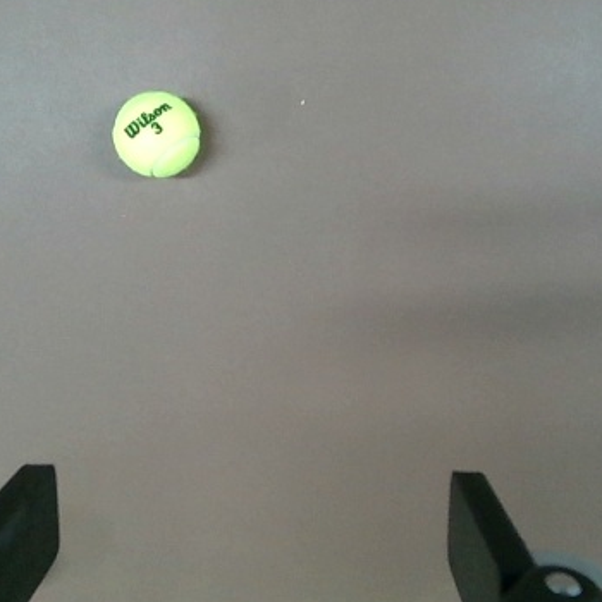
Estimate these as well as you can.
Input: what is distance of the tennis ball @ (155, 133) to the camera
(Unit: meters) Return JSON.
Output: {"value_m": 0.52}
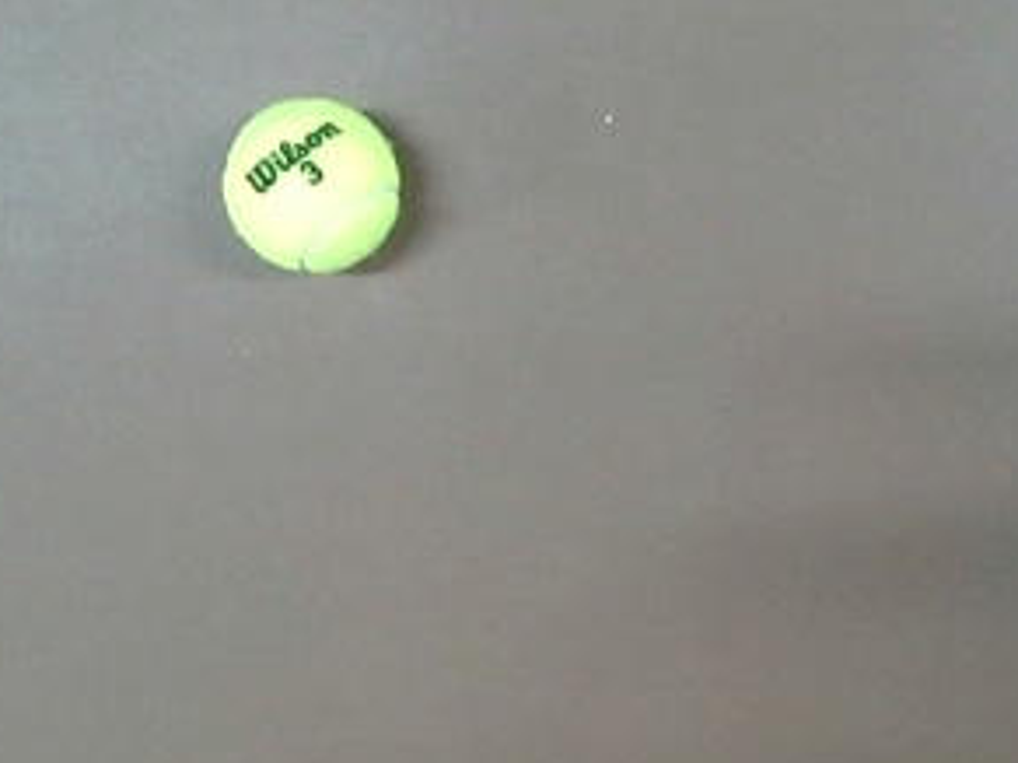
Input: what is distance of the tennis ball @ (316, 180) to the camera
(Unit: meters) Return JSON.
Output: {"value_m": 0.52}
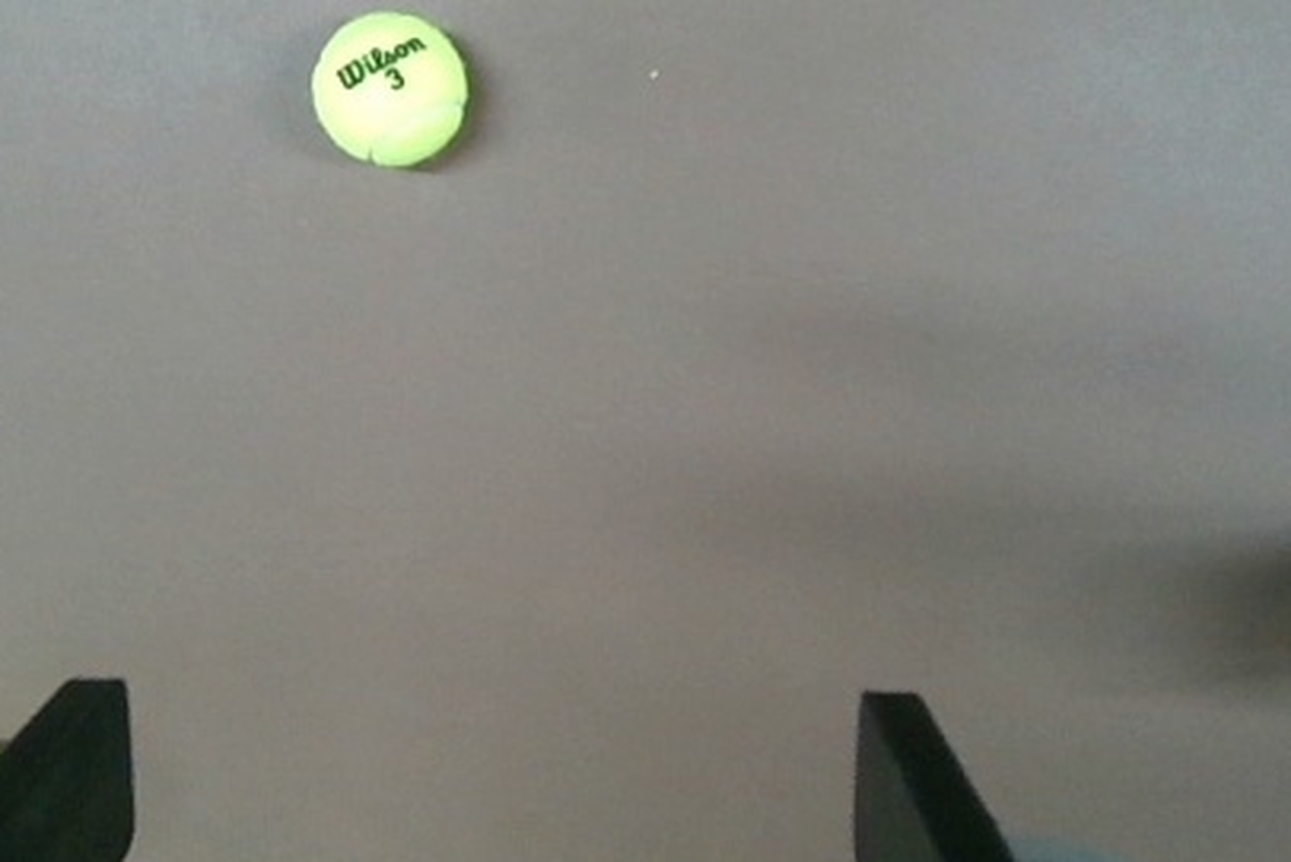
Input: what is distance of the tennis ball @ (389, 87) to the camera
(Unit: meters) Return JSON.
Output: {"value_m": 0.54}
